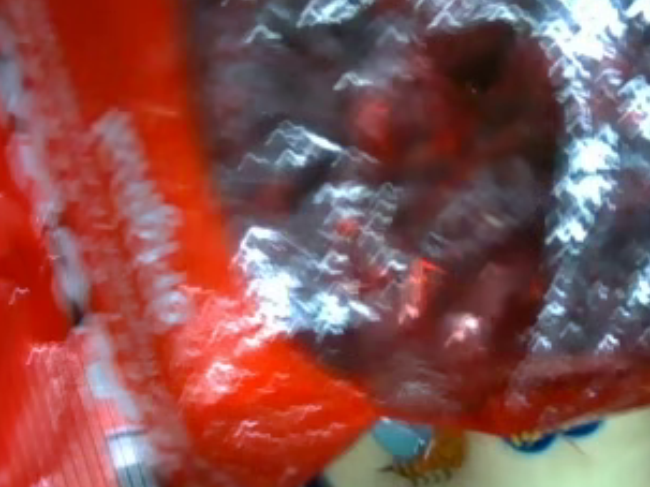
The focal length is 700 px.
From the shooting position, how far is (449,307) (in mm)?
91

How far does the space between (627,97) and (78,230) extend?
8.5cm

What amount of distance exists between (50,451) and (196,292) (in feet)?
0.165

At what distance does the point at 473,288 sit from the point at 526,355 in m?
0.011

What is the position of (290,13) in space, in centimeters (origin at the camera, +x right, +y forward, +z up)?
(-0.4, 9.6, 3.0)

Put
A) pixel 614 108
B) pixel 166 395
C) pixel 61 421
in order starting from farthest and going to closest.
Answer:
pixel 61 421, pixel 166 395, pixel 614 108

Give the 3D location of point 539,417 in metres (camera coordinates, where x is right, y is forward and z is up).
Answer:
(0.030, 0.093, -0.024)

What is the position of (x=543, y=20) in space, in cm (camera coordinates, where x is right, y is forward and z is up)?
(2.7, 8.5, 2.8)

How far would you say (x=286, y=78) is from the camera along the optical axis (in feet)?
0.315

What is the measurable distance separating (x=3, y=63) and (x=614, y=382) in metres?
0.110

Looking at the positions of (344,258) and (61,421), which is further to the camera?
(61,421)

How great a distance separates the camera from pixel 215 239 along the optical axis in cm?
10.0

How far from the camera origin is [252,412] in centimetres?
10.2

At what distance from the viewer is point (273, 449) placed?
0.104 m

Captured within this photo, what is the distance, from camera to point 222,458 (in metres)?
0.107

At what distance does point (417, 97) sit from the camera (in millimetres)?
93

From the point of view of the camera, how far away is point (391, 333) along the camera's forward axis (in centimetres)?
9.2

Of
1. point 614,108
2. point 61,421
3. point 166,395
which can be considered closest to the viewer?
point 614,108

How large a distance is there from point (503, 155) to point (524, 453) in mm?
60

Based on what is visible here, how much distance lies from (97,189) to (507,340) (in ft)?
0.214

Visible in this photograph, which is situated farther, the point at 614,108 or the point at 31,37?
the point at 31,37

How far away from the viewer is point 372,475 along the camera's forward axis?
0.138 m
